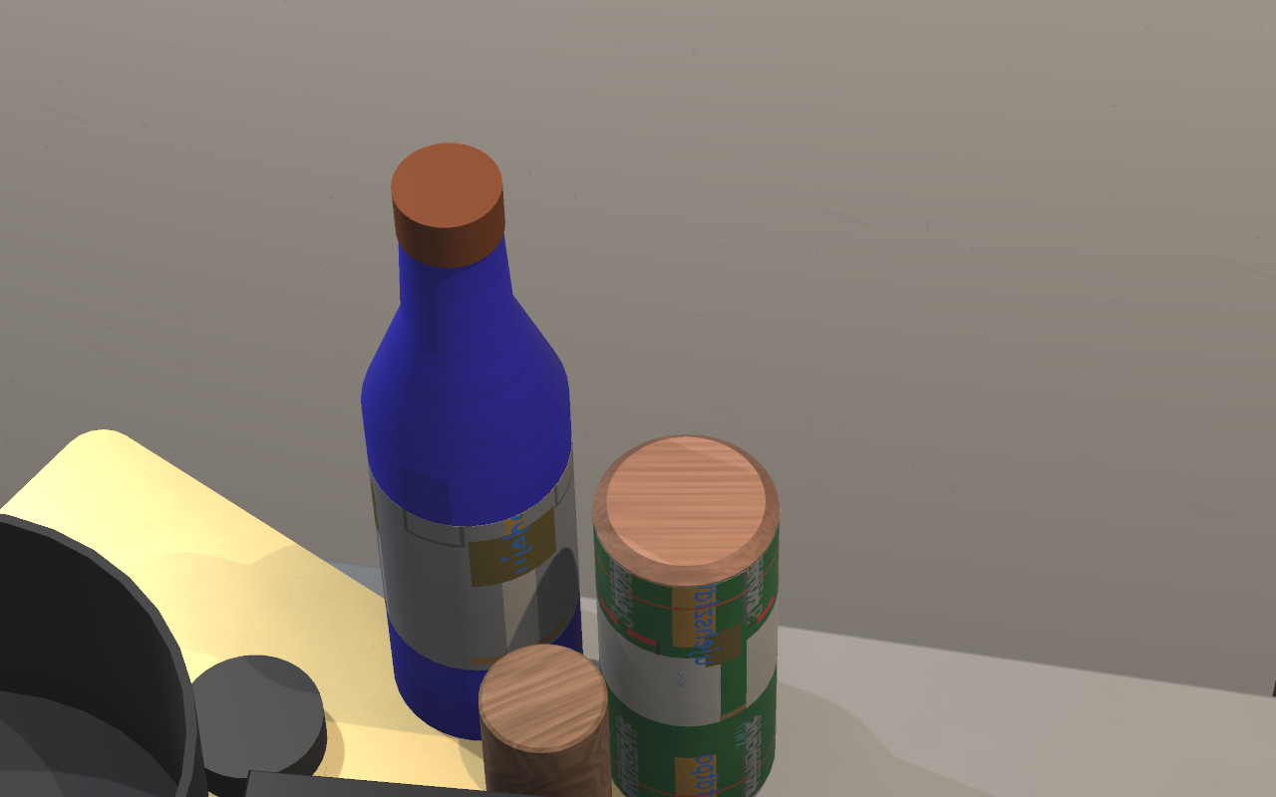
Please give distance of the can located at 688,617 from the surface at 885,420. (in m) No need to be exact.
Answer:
About 0.6 metres.
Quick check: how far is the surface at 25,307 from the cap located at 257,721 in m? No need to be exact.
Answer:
roughly 0.6 metres
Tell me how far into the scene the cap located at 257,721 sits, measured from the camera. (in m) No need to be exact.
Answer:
That's 1.2 metres.
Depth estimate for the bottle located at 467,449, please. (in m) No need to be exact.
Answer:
Its depth is about 1.1 metres.
